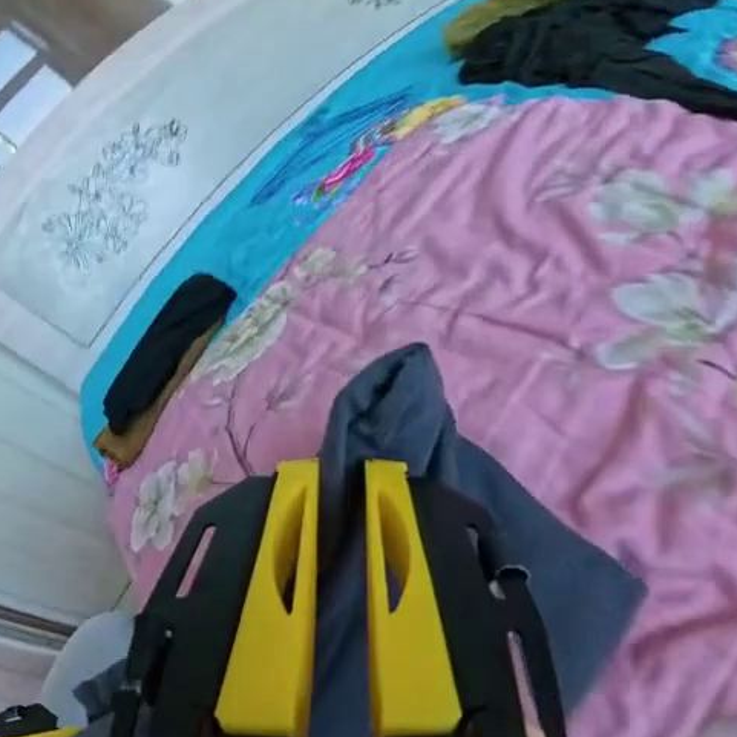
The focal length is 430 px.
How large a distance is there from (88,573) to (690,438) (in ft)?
5.819

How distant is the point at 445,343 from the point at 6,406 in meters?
1.290

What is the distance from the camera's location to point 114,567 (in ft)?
4.336

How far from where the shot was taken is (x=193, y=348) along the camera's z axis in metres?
0.654

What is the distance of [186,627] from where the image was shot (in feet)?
0.203

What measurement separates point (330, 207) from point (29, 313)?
2.546 ft

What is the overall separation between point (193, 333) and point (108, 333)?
0.500 meters

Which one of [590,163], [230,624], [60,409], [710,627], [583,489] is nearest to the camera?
[230,624]

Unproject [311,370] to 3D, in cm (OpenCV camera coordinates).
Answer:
(-6.0, 0.0, 45.5)

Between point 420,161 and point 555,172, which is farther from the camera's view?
point 420,161

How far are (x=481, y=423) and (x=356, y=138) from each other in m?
0.781

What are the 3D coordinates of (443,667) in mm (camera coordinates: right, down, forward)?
(13, 48, 58)

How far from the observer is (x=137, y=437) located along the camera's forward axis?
59.2cm

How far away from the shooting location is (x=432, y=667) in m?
0.058

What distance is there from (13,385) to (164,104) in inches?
34.38

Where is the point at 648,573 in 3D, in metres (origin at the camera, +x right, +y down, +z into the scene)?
(0.159, 0.104, 0.191)

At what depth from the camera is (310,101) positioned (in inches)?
44.55

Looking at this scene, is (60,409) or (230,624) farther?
(60,409)

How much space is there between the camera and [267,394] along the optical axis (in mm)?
469

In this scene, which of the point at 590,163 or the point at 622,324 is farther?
the point at 590,163

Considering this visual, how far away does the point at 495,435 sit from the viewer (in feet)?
0.964

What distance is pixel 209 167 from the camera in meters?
1.032

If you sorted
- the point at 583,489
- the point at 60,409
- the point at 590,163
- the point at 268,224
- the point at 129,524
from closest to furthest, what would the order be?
1. the point at 583,489
2. the point at 590,163
3. the point at 129,524
4. the point at 268,224
5. the point at 60,409
